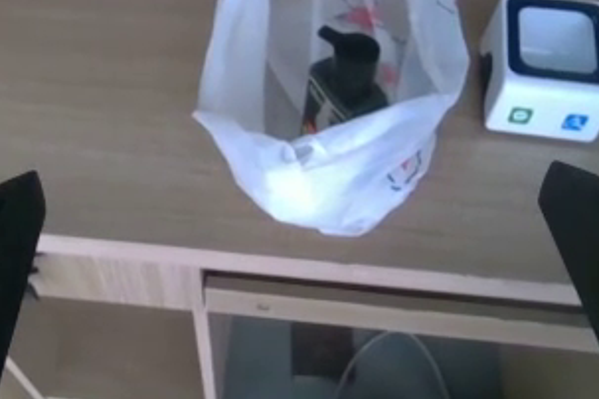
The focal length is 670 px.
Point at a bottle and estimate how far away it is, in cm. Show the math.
Location: (344, 95)
Edges: (308, 79), (380, 89)
Size in pixels = √((380 − 308)² + (89 − 79)²) = 73 px
Physical size ≈ 5.1 cm
Depth = focal length × physical size ÷ size in pixels = 670 × 5.1 ÷ 73 = 46.8 cm
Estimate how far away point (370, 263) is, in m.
0.491
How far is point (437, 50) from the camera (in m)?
0.523
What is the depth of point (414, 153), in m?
0.464
